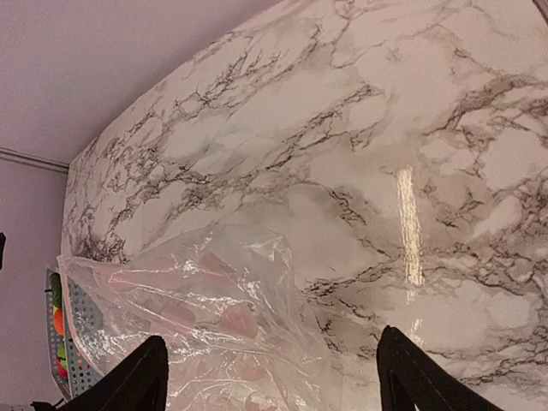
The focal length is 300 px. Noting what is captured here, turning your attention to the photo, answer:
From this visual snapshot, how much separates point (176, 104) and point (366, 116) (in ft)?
0.979

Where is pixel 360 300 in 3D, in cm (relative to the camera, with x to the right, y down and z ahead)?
(7.0, 7.4, 20.8)

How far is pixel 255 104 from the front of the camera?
308mm

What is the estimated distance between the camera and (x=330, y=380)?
0.684 feet

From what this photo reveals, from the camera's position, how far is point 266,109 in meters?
0.297

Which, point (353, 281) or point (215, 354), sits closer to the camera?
point (353, 281)

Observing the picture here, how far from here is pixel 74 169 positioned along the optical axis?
77.0 centimetres

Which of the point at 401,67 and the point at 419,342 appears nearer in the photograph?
the point at 419,342

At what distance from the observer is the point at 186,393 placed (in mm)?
275

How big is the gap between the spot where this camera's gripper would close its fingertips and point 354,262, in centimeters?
13.9

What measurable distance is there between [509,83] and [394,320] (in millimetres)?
196

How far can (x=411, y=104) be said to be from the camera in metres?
0.202

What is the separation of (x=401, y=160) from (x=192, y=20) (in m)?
0.354

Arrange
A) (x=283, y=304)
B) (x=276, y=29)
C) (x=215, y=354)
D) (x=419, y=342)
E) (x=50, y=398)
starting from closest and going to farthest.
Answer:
(x=419, y=342), (x=283, y=304), (x=215, y=354), (x=276, y=29), (x=50, y=398)

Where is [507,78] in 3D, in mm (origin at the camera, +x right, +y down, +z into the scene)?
(177, -92, 154)

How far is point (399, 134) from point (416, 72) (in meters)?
0.057

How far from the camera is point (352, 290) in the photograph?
213 mm

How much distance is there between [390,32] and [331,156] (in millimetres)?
128

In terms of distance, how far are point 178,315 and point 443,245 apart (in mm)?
280

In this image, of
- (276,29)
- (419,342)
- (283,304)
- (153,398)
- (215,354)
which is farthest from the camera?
(276,29)

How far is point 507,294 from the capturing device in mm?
142

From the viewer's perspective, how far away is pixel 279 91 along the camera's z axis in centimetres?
28.9

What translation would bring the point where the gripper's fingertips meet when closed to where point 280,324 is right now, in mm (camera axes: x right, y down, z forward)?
(11, 55, 152)

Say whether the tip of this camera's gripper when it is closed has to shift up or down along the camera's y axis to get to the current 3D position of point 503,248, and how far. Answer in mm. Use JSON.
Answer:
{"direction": "up", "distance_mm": 22}

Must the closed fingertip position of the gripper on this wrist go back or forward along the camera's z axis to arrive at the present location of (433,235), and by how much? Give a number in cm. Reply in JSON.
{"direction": "forward", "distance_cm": 8.8}

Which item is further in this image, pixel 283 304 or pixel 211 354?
pixel 211 354

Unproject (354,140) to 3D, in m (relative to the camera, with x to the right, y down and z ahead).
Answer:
(0.071, -0.051, 0.230)
